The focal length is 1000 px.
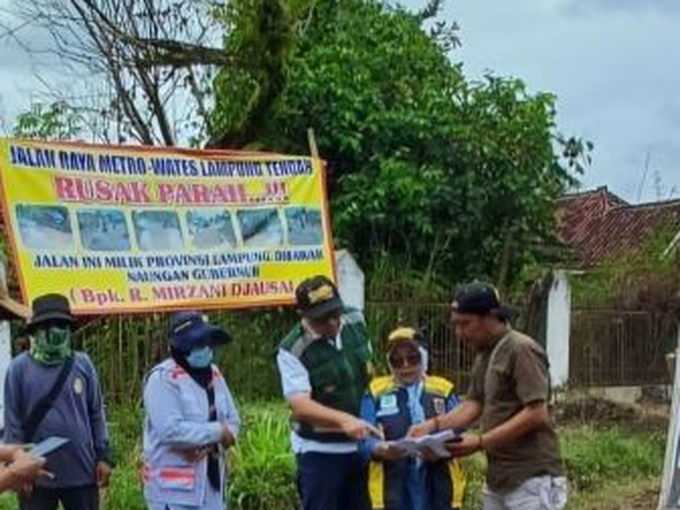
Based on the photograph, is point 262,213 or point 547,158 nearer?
point 262,213

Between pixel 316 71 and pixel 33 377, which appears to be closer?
pixel 33 377

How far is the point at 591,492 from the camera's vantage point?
8844 millimetres

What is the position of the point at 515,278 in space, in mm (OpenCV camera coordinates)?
(2167, 307, 12813)

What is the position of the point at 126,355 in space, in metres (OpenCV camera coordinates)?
(-1.75, 0.82, 8.03)

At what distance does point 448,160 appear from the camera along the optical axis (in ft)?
39.4

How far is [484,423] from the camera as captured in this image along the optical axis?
15.2 ft

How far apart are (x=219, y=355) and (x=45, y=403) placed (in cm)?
460

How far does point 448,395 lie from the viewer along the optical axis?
488 centimetres

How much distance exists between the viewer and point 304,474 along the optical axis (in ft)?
15.8

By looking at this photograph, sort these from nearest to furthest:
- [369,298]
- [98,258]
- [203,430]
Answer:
[203,430] < [98,258] < [369,298]

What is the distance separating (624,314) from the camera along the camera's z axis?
48.1ft

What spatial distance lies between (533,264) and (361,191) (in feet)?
10.1

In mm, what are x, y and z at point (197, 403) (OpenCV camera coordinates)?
(-671, 697, 4615)

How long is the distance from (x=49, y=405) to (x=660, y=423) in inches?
372

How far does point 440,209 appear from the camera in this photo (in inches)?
466

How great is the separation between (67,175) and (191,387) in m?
2.90

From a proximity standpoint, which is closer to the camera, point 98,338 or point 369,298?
point 98,338

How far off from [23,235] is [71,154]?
0.71 metres

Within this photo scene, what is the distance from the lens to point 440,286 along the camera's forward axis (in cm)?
1167

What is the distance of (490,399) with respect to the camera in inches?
181

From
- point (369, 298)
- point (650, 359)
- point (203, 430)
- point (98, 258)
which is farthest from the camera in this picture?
point (650, 359)

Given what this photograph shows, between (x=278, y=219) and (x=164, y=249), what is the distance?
1158 millimetres
